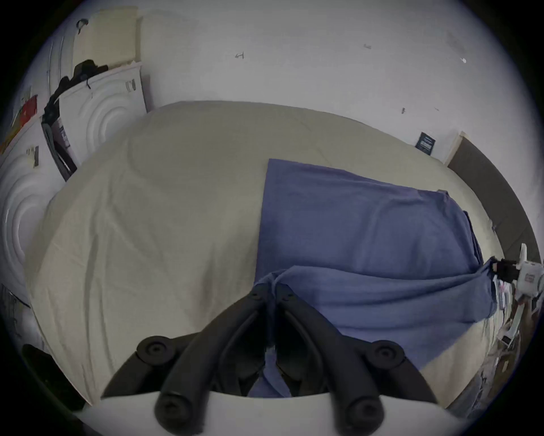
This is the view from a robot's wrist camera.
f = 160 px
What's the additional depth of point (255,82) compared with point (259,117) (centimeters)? 17.6
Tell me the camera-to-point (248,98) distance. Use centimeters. 72.8
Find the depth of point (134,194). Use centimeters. 20.7
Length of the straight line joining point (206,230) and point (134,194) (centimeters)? 16.6
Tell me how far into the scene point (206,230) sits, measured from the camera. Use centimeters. 18.5
